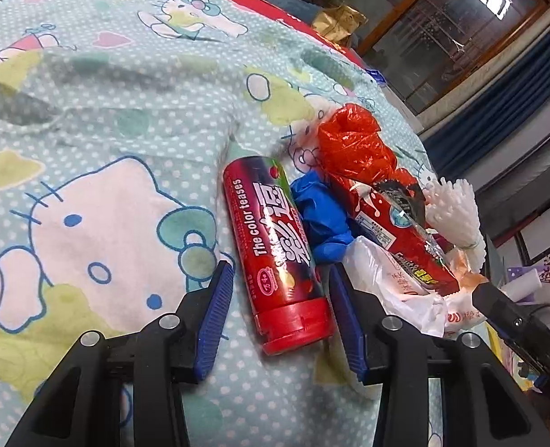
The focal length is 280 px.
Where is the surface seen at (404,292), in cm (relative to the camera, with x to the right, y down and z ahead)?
(6.2, 3.4, 11.9)

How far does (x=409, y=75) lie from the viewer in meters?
1.931

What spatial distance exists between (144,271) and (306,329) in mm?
66

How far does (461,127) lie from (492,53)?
74.4 centimetres

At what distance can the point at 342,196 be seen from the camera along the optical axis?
0.480 feet

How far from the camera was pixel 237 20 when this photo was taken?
0.247 meters

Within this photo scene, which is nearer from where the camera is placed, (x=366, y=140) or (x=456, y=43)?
(x=366, y=140)

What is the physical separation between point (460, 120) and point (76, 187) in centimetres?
217.8

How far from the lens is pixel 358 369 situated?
0.224 feet

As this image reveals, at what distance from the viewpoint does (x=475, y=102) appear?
1.435 m

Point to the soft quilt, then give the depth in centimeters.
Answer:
[74,123], 10.3 centimeters

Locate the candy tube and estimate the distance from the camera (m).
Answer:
(280, 255), 0.113 m

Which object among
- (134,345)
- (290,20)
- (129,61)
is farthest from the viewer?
(290,20)

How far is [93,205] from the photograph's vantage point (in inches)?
3.69

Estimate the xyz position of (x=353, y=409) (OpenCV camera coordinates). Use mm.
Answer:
(40, 99, 116)

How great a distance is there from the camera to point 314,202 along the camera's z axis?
139mm

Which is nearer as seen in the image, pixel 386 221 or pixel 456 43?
pixel 386 221

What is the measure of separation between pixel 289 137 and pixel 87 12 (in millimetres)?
208

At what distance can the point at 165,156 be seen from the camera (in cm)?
12.1
